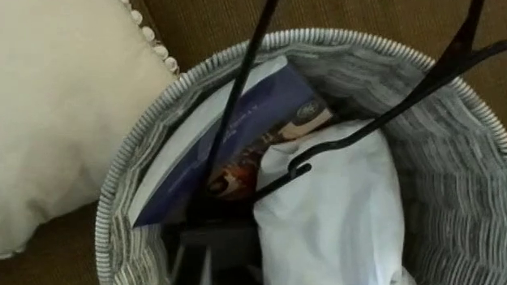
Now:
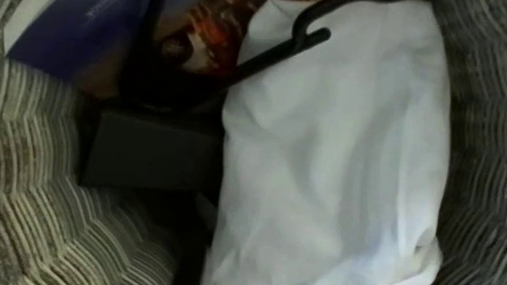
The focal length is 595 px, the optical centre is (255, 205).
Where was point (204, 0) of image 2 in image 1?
[231, 159]
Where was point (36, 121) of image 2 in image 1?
[146, 252]
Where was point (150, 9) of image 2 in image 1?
[202, 176]
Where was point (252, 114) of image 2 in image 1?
[273, 212]
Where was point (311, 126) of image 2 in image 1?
[313, 214]
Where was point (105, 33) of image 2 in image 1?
[179, 194]
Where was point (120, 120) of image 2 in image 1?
[191, 235]
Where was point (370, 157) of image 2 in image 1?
[353, 229]
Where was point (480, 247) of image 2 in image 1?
[438, 270]
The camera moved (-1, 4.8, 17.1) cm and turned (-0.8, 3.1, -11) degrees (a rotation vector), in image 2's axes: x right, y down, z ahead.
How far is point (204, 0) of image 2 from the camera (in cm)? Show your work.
Same point in image 1: (231, 159)
Lens distortion: small
Without the rotation = (231, 159) rotated by (0.8, -3.1, 11) degrees = (209, 144)
Parallax in y = 144 - 0 = 144 px
Pixels from centre = 144 - 205 = -61 px
Depth = (focal length · move down - pixels from centre · move ahead) / parallax = (595 · 4.8 - (-61) · 17.1) / 144 = (2856 - (-1043.1)) / 144 = 3899.1 / 144 = 27.1 cm
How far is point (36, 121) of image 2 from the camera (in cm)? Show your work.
Same point in image 1: (146, 252)
Lens distortion: small
Without the rotation = (146, 252) rotated by (0.8, -3.1, 11) degrees = (106, 219)
Parallax in y = 219 - 121 = 98 px
Pixels from centre = 219 - 205 = 14 px
Depth = (focal length · move down - pixels from centre · move ahead) / parallax = (595 · 4.8 - 14 · 17.1) / 98 = (2856 - 239.4) / 98 = 2616.6 / 98 = 26.7 cm
